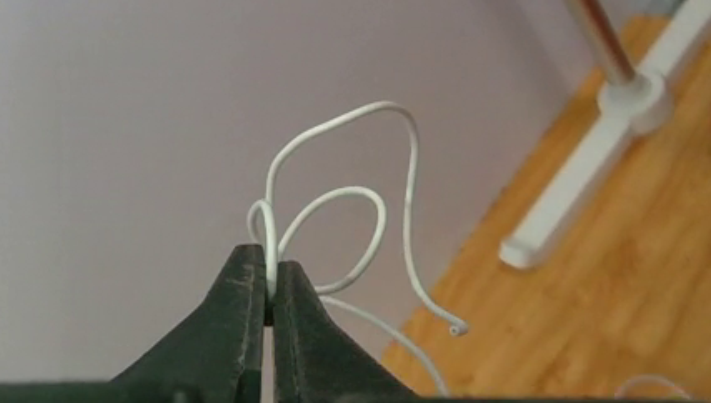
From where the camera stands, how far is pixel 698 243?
57.7 centimetres

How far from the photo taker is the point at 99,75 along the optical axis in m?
0.442

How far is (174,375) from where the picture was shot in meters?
0.083

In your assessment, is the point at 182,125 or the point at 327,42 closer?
the point at 182,125

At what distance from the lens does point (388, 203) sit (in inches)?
24.71

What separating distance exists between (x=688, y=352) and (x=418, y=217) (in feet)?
0.763

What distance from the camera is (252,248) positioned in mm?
147

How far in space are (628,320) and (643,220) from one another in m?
0.089

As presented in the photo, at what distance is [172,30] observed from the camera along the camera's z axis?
462 millimetres

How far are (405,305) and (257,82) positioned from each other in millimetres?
270

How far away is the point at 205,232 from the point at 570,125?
1.235 feet

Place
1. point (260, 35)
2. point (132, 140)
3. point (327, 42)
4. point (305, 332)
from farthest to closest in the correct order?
point (327, 42)
point (260, 35)
point (132, 140)
point (305, 332)

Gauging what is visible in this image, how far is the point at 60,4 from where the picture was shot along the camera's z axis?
1.358ft

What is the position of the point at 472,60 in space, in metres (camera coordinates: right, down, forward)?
(0.099, -0.122, 0.635)

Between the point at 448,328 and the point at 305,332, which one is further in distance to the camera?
the point at 448,328

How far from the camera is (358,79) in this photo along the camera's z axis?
0.567 metres

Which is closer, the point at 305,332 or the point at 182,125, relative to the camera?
the point at 305,332

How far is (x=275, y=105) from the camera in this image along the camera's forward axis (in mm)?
529

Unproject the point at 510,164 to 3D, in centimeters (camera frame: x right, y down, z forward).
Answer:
(14.5, -3.6, 70.7)

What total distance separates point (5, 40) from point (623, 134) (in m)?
0.503

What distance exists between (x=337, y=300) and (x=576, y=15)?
0.304 metres

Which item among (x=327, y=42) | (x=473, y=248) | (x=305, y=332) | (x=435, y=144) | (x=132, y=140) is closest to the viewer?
(x=305, y=332)

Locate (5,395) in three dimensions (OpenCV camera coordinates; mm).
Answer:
(-17, 9, 33)
